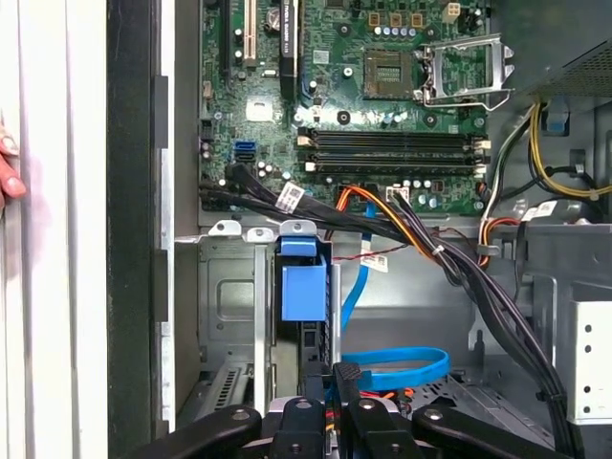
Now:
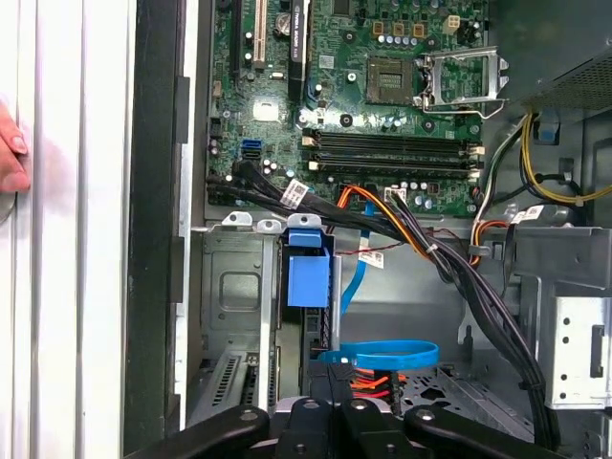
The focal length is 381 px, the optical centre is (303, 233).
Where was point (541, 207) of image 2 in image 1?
[554, 203]
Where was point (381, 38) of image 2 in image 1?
[377, 30]
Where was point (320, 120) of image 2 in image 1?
[316, 119]
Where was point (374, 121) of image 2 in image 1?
[373, 118]
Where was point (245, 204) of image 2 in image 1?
[240, 209]
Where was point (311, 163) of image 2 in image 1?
[308, 164]
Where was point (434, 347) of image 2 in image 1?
[444, 355]
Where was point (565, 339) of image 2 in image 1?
[587, 348]
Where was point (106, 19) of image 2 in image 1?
[91, 21]
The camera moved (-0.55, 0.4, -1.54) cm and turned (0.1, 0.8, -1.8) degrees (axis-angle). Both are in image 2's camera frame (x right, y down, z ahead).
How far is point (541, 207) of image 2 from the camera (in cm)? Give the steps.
In image 1: (554, 203)
Lens distortion: small
With the camera's turn undone = (554, 203) rotated by (-0.1, -0.8, 1.8) degrees = (547, 212)
Disparity in x = 547 − 541 = 6 px, too small to triangulate
Estimated depth ≈ 26.9 cm
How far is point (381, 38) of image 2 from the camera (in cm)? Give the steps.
In image 1: (377, 30)
Lens distortion: small
With the camera's turn undone = (377, 30) rotated by (-0.1, -0.8, 1.8) degrees = (378, 34)
Disparity in y = 34 − 38 = -4 px, too small to triangulate
Estimated depth ≈ 33.7 cm
